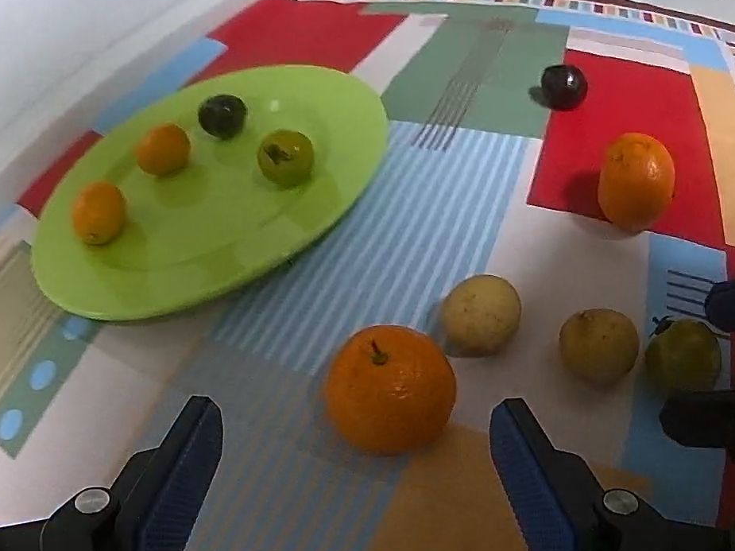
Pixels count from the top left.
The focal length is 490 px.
Let's figure out how wide the large orange near (390,391) is. I need it in centimetres.
Answer: 3.8
Which one is more in the foreground, the large orange near (390,391) or the lime-green plate?
Answer: large orange
What's the distance between the large orange near (390,391) and the lime-green plate near (204,230)? I need it in centimetres.
Answer: 14.8
